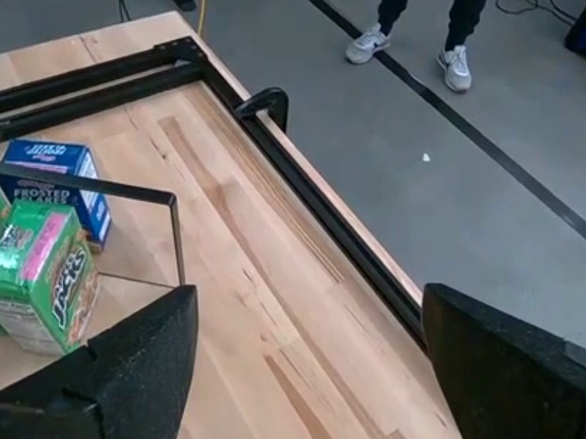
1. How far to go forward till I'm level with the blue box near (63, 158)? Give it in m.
0.312 m
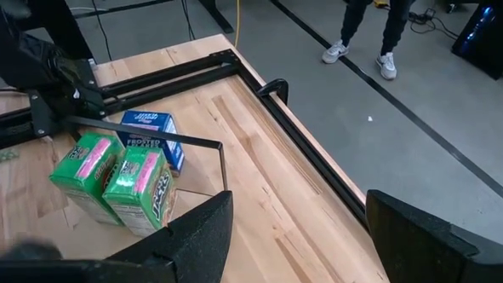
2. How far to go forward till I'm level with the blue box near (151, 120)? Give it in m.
0.314 m
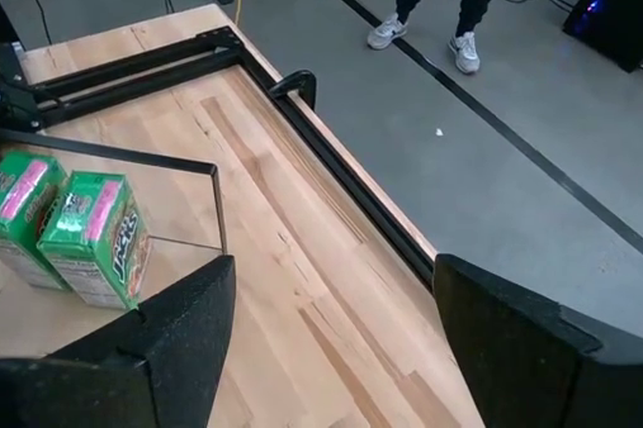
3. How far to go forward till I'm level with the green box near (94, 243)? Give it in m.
0.170 m
